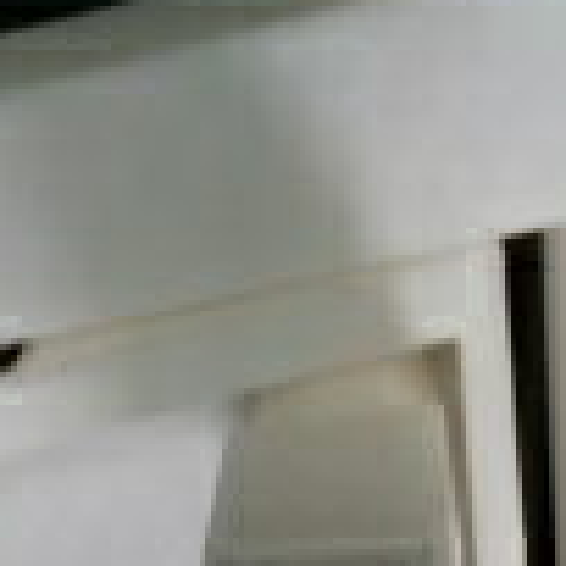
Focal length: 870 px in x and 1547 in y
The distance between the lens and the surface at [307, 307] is 0.120 m.
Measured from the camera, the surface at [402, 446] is 0.118 m away.
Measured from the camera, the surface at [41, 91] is 0.117 m away.
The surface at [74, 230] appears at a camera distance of 0.120 m.
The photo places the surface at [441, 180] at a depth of 0.114 m.
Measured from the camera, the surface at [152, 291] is 0.121 m away.
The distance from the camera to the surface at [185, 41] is 0.115 m.
